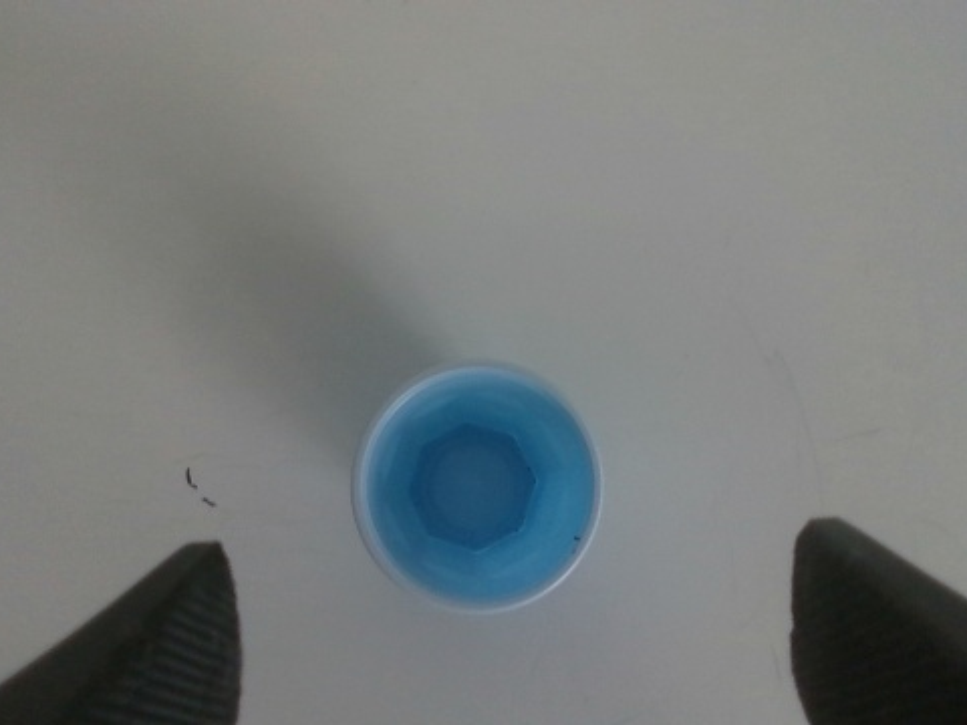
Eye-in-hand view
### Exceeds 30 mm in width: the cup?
Yes

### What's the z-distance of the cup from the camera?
~340 mm

